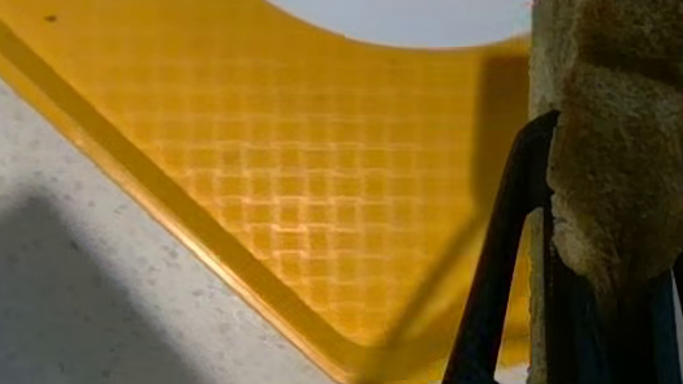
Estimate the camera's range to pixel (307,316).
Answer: Roughly 33.3 centimetres.
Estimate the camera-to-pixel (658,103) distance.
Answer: Roughly 8.3 centimetres.
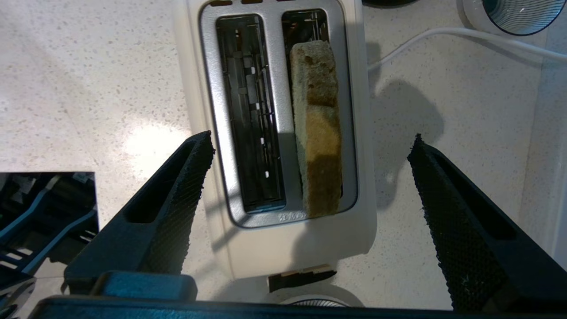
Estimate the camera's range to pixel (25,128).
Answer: Roughly 31.0 centimetres.
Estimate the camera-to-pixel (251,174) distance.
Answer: Roughly 19.9 centimetres.
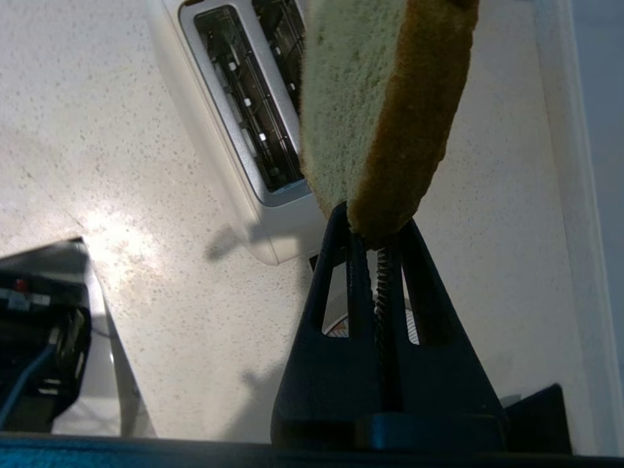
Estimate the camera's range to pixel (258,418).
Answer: Roughly 50.0 centimetres.
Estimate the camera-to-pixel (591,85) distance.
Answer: Roughly 51.4 centimetres.
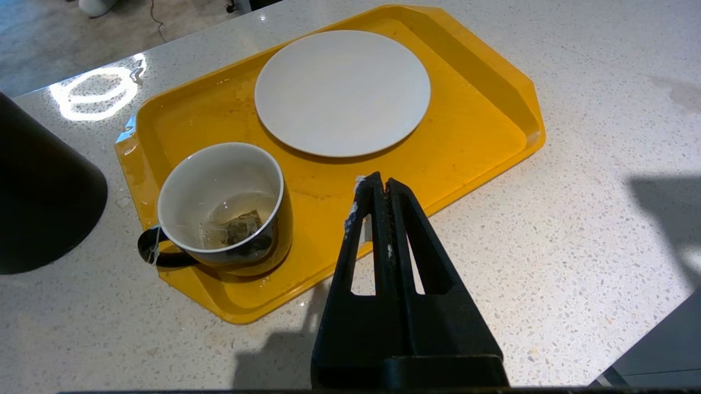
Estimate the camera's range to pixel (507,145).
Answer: Roughly 39.5 centimetres.
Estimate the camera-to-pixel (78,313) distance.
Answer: Roughly 30.8 centimetres.
